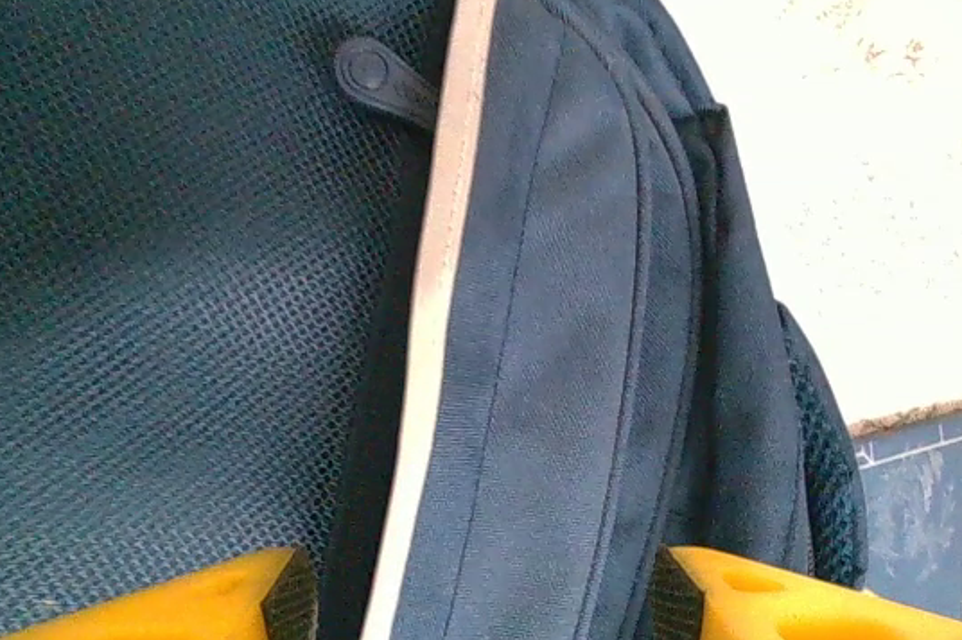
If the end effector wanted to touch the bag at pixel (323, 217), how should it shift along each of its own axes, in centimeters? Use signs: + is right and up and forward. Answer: (-3.2, 2.9, 6.8)
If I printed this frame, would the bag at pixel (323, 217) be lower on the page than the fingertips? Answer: no
